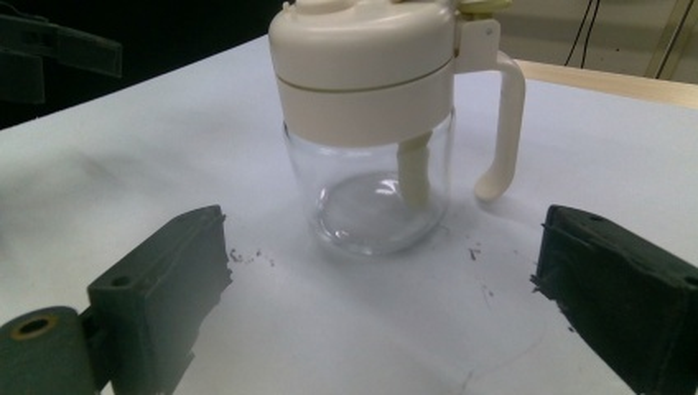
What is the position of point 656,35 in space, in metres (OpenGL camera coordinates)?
(0.910, 0.481, -1.048)

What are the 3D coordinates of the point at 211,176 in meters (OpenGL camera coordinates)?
(-0.101, 0.016, -0.266)

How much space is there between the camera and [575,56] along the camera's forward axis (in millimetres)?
1198

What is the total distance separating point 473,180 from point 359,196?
0.325ft

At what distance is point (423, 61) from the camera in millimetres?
131

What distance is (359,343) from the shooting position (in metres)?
0.153

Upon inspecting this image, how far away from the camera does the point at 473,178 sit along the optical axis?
22.9cm

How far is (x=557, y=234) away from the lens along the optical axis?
0.084 meters

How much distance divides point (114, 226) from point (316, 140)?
168 millimetres

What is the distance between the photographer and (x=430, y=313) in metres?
0.160

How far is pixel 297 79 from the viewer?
0.138 m

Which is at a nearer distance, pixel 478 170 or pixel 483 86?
pixel 478 170

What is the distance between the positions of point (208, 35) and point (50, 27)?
2.253 feet

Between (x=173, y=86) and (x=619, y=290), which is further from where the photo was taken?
(x=173, y=86)

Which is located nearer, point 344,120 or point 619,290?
point 619,290

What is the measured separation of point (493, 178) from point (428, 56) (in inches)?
3.80

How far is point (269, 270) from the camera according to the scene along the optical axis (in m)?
0.190

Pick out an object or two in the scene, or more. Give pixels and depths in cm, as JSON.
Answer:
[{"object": "cream plastic lid", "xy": [362, 63], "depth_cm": 12.5}, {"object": "cream handle", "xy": [504, 124], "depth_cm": 17.8}]
